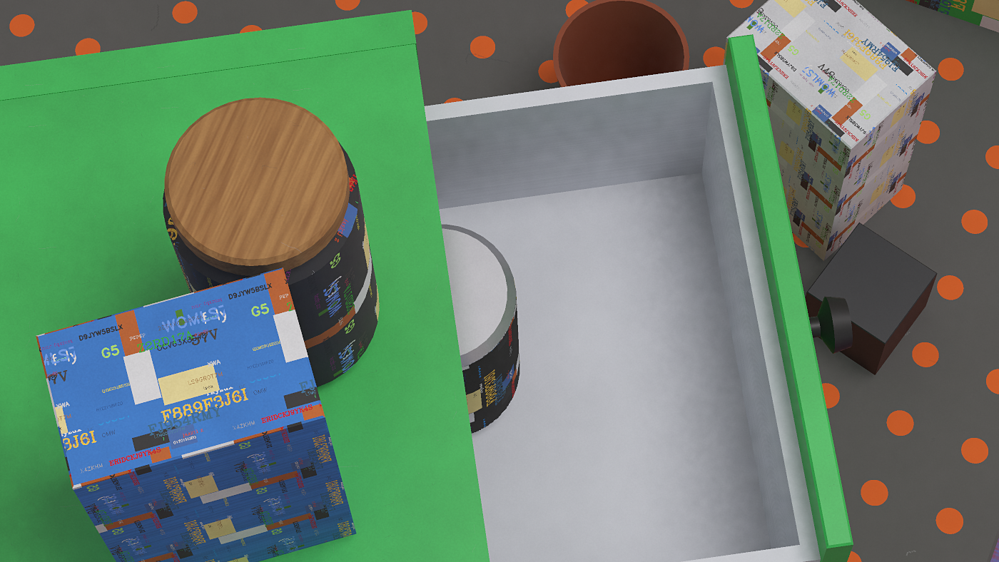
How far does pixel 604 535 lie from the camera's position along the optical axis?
130.9 cm

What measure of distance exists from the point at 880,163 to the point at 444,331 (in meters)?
0.39

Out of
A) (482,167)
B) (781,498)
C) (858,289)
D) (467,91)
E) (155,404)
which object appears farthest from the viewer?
(467,91)

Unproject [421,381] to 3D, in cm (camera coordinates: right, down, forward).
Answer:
(-3.5, 4.5, 117.7)

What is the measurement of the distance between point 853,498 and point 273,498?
0.52m

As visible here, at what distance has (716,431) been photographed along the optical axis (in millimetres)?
1328

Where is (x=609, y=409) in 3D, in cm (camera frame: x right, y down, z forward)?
(5.5, 6.5, 133.3)

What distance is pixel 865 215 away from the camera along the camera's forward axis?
5.064 ft

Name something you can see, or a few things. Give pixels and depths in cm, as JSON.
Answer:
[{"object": "jar", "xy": [276, 216], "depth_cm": 104.4}, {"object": "cube", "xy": [873, 294], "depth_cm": 148.7}]

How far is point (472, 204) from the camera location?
137.6 centimetres

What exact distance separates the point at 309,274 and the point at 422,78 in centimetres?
55.9

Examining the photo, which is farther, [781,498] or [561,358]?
[561,358]

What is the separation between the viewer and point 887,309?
58.39 inches

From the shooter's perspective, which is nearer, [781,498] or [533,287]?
[781,498]

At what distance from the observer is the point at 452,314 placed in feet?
3.90

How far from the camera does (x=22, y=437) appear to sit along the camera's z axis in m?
1.17

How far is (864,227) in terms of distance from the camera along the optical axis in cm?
150.2

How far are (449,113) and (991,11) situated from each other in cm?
44.9
